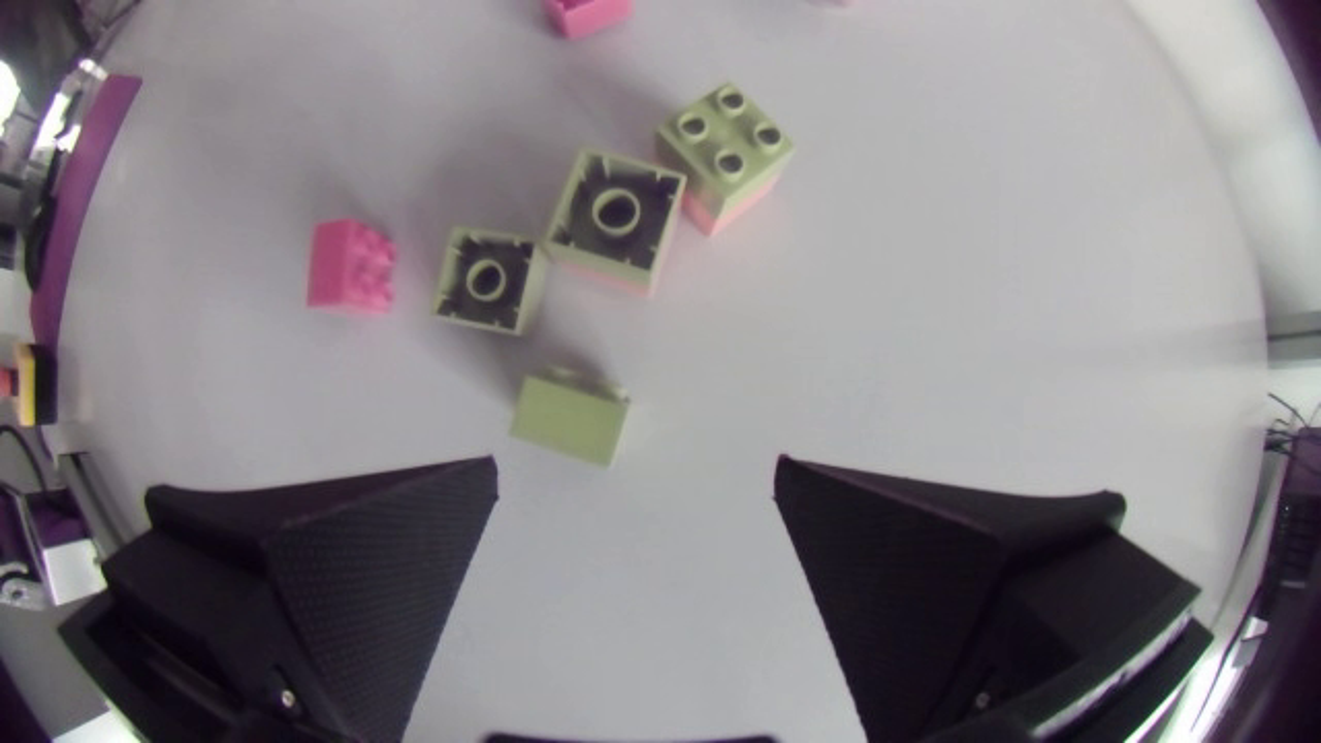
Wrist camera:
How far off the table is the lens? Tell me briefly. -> The camera is at 16.4cm.
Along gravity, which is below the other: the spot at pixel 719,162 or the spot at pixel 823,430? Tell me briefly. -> It's the spot at pixel 823,430.
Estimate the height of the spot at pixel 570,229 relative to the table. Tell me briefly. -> Its height is 3.7cm.
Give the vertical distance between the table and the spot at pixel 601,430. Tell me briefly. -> Its height is 3.1cm.
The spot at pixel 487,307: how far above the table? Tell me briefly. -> Its height is 1.9cm.
